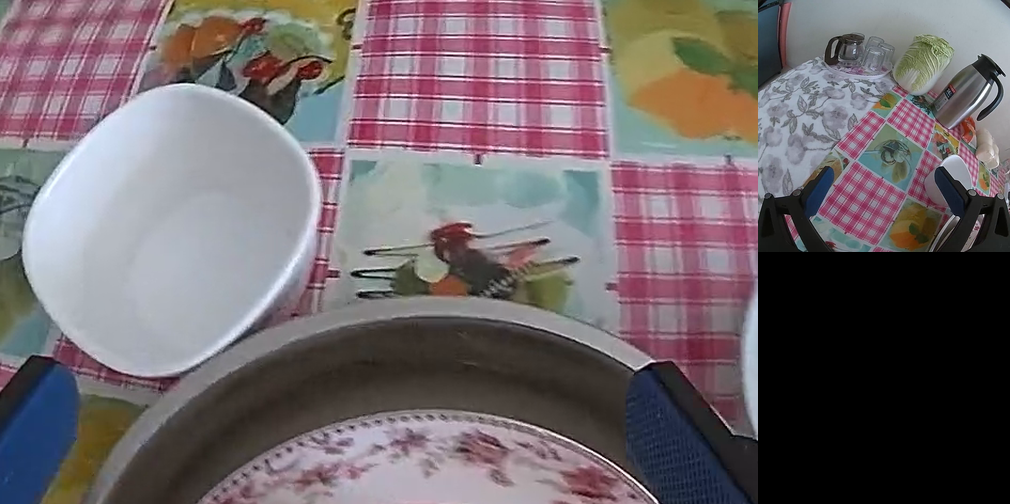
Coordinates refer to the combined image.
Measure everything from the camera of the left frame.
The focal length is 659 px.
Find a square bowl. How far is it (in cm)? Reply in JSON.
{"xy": [171, 229], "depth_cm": 29.6}
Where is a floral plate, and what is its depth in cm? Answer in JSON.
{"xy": [443, 451], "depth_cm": 18.8}
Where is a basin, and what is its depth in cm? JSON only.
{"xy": [164, 443], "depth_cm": 19.1}
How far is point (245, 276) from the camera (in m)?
0.28
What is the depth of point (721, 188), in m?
0.27
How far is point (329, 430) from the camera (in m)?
0.19
